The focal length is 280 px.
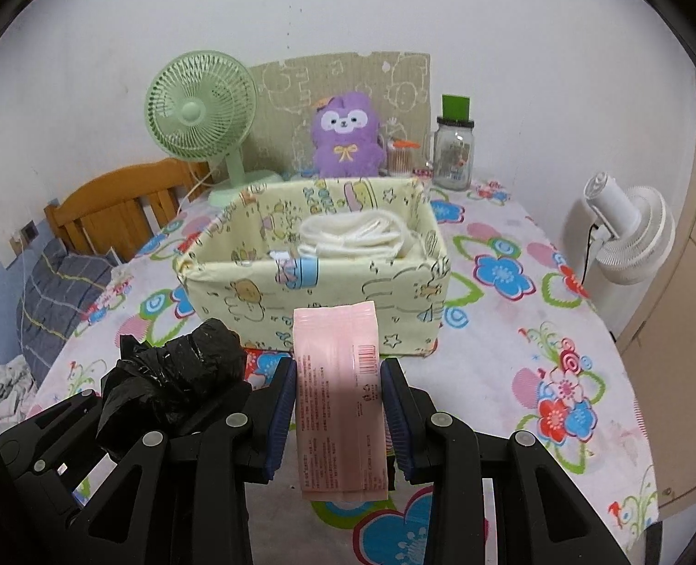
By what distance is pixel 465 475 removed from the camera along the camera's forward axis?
5.2 cm

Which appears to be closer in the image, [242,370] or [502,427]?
[242,370]

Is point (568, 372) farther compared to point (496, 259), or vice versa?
point (496, 259)

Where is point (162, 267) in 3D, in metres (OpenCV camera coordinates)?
(-0.286, -0.027, 0.371)

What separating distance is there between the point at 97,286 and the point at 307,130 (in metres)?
0.81

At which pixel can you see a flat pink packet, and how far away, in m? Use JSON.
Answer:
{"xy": [338, 394], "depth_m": 0.112}

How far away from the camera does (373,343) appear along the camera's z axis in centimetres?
12.2

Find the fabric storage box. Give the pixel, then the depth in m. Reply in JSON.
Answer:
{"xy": [313, 274], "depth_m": 0.171}

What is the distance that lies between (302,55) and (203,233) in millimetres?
518

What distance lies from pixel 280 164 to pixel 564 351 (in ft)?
2.21

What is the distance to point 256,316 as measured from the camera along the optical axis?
20.4 centimetres

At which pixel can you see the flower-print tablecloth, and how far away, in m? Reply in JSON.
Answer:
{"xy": [548, 348], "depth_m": 0.216}

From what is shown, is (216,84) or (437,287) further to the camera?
(216,84)

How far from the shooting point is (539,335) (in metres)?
0.23

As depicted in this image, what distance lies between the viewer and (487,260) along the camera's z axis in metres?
0.33

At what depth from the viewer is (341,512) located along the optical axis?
0.14 metres

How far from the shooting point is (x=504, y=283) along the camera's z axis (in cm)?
29.0

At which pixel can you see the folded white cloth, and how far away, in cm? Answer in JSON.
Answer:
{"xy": [364, 237], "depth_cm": 17.3}

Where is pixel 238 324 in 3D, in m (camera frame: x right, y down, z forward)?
(-0.086, 0.033, 0.210)

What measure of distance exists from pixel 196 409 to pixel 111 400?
0.04 m

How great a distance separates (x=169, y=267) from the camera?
0.37 metres
